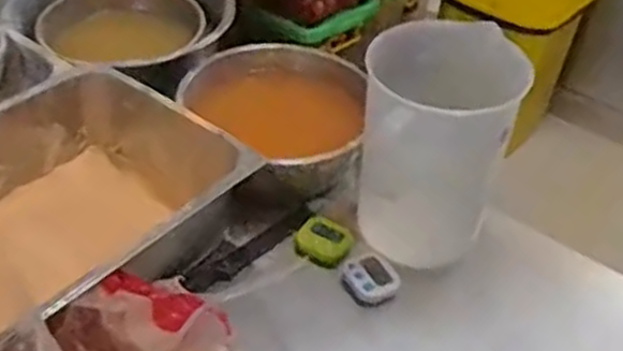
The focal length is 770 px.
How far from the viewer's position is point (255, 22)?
218.1cm

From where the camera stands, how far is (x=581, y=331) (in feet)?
3.15

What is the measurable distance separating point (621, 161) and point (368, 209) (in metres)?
1.77

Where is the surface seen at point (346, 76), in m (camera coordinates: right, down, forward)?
(0.054, -0.154, 1.190)

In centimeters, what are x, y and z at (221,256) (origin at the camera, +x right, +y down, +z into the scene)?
(-11.9, 10.5, 100.9)

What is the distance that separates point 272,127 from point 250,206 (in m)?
0.18

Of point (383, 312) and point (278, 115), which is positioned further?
point (278, 115)

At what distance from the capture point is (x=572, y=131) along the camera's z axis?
264.8 cm

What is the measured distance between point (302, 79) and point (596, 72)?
1.72 m

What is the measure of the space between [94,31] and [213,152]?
390mm

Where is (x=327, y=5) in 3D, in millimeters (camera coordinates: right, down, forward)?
(44, -488, 2191)

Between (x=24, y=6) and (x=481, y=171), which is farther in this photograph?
(x=24, y=6)

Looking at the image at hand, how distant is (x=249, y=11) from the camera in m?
2.15

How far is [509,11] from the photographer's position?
7.574 feet

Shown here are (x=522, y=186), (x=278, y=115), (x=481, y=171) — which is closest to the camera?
(x=481, y=171)

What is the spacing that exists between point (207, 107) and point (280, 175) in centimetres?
18.0

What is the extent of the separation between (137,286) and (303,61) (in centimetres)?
50.9

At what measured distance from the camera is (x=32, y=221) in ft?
3.24

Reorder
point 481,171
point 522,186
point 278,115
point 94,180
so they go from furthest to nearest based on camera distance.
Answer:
point 522,186
point 278,115
point 94,180
point 481,171

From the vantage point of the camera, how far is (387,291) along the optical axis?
97.3 centimetres

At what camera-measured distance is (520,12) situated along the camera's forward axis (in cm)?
230.1

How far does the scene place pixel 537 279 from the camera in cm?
101.9

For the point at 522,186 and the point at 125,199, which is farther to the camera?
the point at 522,186
